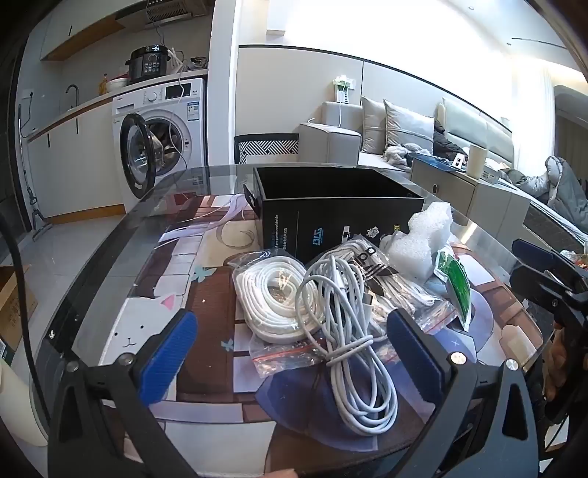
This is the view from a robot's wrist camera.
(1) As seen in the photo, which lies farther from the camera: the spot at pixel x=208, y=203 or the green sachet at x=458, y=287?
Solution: The spot at pixel x=208, y=203
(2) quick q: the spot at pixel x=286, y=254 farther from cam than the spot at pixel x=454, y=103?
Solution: No
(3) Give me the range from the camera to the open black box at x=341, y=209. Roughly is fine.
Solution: Around 20 cm
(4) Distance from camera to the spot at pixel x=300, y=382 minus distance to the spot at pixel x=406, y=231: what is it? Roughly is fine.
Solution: Around -11 cm
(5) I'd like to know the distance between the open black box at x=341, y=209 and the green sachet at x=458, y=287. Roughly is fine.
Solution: Around 13 cm
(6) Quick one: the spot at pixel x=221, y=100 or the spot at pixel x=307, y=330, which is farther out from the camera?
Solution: The spot at pixel x=221, y=100
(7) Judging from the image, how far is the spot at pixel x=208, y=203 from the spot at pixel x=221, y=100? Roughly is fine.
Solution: Around 103 cm
